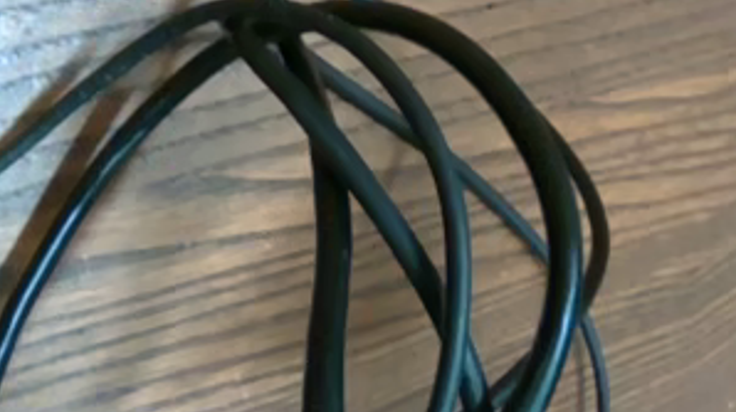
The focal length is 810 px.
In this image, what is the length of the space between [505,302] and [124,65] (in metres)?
0.138

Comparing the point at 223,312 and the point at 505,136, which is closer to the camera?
the point at 223,312

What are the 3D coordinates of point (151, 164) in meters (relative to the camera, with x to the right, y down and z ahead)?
(-0.048, -0.009, 0.178)

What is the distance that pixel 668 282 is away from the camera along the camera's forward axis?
30.8 cm

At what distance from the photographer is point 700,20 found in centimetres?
30.6

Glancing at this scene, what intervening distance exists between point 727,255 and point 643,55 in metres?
0.101

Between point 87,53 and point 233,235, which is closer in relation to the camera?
point 87,53

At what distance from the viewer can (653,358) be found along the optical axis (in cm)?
30.6

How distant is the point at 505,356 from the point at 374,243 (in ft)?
0.219

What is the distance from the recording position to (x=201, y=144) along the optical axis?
0.185 meters

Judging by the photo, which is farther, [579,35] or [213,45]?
[579,35]

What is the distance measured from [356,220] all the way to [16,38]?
0.093 meters

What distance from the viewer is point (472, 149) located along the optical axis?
0.785 feet

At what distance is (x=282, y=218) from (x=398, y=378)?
61 mm

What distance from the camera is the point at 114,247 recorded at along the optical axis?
0.173 meters

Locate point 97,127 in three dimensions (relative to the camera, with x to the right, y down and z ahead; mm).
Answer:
(-57, -16, 170)

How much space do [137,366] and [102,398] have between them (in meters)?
0.010

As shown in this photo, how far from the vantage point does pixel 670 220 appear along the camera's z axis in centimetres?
30.5

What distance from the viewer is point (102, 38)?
17.0 cm

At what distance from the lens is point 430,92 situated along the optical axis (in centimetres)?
22.8

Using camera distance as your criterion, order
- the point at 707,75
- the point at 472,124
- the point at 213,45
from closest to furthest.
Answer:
the point at 213,45 < the point at 472,124 < the point at 707,75

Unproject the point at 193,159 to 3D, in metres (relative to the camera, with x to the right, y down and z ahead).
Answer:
(-0.040, -0.010, 0.184)

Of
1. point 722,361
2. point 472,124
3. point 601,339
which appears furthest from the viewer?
point 722,361
